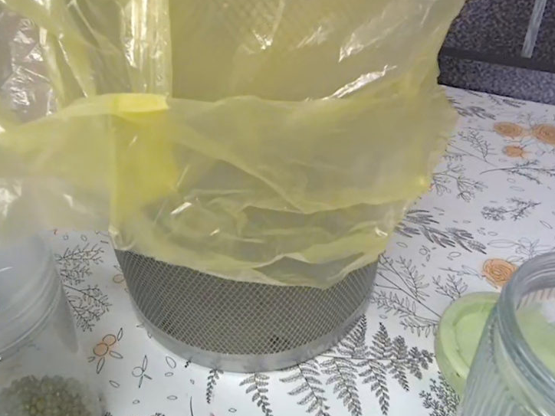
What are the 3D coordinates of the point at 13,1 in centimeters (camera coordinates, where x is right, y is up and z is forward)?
(-8.0, 5.9, 14.7)

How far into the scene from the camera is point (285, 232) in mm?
189

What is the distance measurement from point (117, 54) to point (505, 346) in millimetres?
166

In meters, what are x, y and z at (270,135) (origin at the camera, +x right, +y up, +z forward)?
(-0.003, 0.023, 0.174)

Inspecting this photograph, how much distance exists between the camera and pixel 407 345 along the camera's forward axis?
1.154ft

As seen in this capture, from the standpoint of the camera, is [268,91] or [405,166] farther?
[405,166]

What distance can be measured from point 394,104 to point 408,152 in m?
0.023

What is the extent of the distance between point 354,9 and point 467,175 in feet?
1.137

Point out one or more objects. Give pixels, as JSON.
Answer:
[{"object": "grey mesh bucket", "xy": [247, 325]}, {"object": "slim clear jar", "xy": [26, 374]}]

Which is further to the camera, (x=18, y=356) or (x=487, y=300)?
(x=487, y=300)

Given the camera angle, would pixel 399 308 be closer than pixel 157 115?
No

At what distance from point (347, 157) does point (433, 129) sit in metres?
0.062

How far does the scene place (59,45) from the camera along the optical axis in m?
0.151

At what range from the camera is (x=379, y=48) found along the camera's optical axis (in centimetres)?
19.2

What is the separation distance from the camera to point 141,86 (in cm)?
15.5

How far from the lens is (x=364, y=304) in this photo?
0.361 meters

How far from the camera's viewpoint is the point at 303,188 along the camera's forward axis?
0.613ft

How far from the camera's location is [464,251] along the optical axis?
41.8 centimetres
